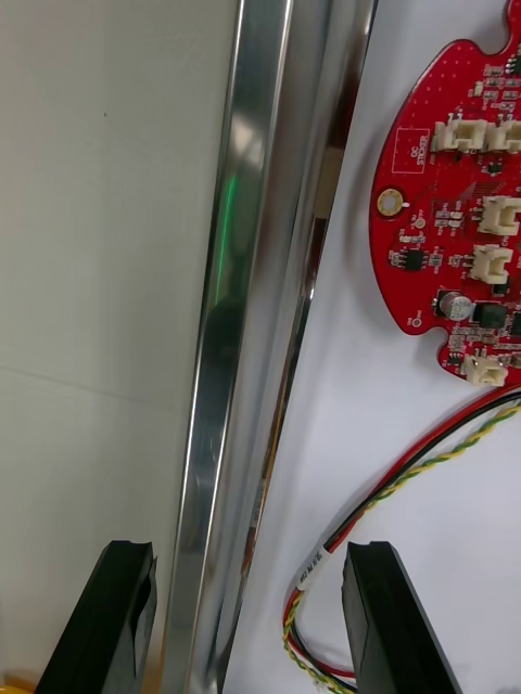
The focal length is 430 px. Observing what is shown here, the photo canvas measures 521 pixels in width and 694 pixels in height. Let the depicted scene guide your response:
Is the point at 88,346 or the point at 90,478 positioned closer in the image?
the point at 88,346

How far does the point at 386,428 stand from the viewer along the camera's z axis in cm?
13.7

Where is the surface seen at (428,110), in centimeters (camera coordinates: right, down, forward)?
(3.8, -5.1, 9.2)

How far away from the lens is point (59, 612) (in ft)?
0.69

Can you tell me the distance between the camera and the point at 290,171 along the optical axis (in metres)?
0.10

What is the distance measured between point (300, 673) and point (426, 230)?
0.626 feet

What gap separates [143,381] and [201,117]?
8.6 centimetres

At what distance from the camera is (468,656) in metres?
0.16

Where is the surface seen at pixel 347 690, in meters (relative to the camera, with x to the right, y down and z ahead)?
(0.040, 0.144, 0.177)

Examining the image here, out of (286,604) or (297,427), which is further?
(286,604)

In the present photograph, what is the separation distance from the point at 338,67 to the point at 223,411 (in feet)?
0.29

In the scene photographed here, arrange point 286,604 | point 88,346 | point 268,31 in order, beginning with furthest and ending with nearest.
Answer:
point 286,604 > point 88,346 > point 268,31

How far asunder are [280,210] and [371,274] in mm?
37

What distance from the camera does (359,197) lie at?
0.12m

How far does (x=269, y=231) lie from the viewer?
98mm

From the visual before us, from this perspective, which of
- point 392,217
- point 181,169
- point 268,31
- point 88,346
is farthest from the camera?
point 88,346

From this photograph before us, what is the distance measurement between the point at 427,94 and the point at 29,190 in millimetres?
116

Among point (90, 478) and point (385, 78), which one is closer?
point (385, 78)

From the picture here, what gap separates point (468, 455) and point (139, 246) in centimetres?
12.3

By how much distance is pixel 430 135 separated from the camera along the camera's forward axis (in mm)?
94

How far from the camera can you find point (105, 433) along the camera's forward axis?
0.533ft

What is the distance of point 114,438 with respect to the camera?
0.16 m

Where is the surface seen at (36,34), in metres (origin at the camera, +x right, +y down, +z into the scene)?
(-0.060, -0.087, 0.118)
